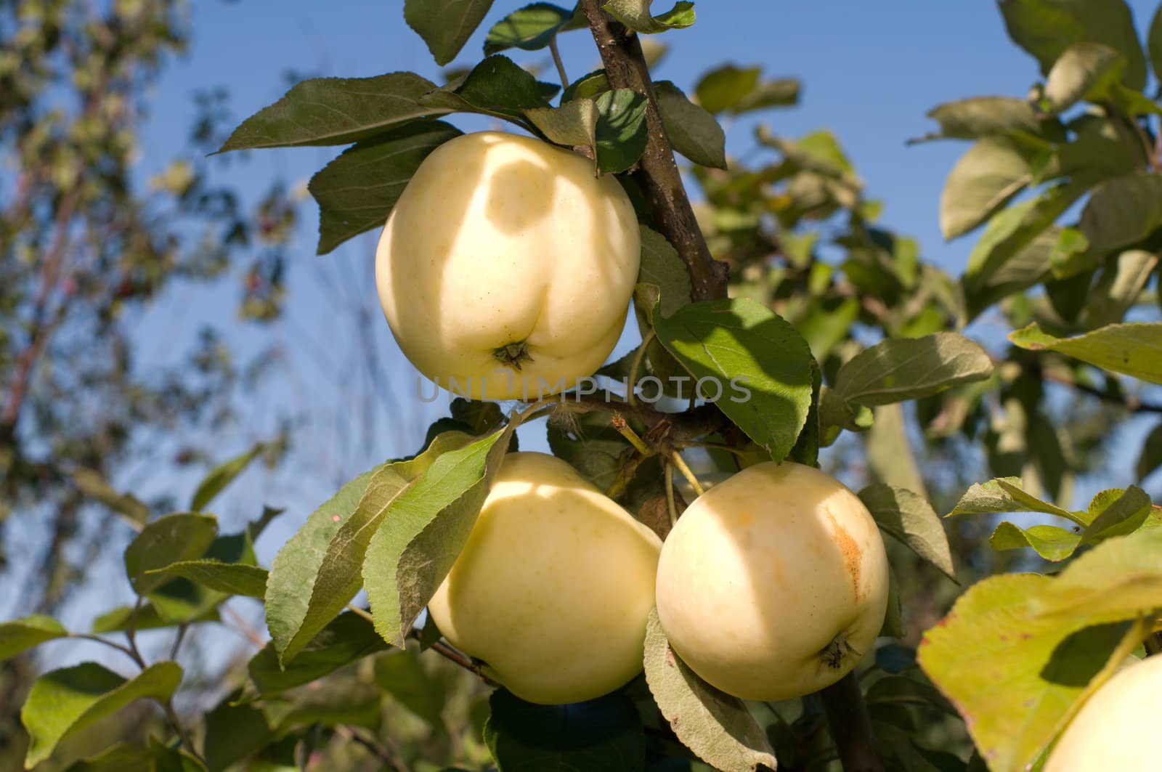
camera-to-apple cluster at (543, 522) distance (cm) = 35.7
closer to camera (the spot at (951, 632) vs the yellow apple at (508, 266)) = spot at (951, 632)
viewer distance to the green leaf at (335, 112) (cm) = 37.1
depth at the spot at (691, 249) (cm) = 38.5
